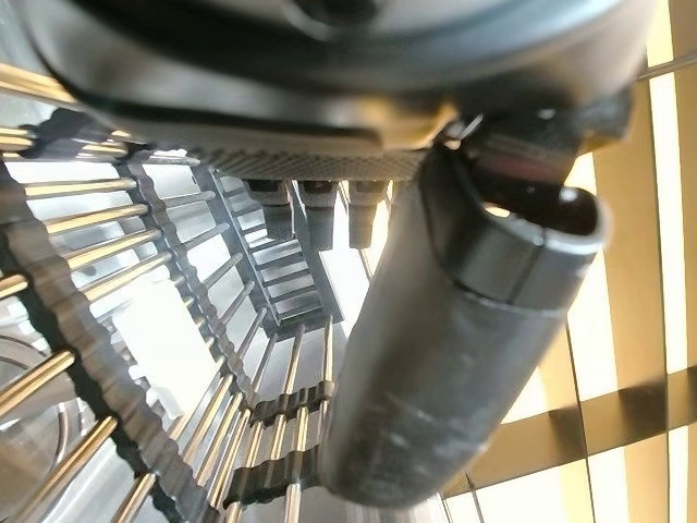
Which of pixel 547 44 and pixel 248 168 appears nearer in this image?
pixel 547 44

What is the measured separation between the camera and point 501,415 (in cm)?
6.2

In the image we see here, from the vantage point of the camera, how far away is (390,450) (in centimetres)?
6.8

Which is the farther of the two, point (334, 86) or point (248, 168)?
point (248, 168)

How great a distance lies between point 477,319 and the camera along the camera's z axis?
0.051 metres

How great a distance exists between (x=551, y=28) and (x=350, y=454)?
0.083 metres

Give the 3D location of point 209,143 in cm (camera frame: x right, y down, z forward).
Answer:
(-2.9, -2.5, 6.4)

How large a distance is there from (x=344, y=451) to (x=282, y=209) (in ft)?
0.343

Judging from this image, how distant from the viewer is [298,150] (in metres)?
0.069

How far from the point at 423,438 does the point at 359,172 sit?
2.46 inches

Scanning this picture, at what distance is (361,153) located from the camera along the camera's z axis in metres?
0.069

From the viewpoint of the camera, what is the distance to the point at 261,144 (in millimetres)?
66

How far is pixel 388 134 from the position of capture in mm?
58

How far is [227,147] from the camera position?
67 mm

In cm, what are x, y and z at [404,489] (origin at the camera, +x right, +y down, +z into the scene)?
(0.9, 4.7, 7.3)

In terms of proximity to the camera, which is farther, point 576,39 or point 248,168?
point 248,168

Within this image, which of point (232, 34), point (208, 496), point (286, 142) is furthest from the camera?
point (208, 496)

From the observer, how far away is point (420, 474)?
69mm

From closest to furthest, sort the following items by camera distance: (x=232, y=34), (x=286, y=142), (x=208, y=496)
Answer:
(x=232, y=34) < (x=286, y=142) < (x=208, y=496)

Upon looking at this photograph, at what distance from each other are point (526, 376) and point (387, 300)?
0.091 feet

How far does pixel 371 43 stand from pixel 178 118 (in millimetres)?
33

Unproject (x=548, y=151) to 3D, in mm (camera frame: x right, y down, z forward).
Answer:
(31, -20, 54)
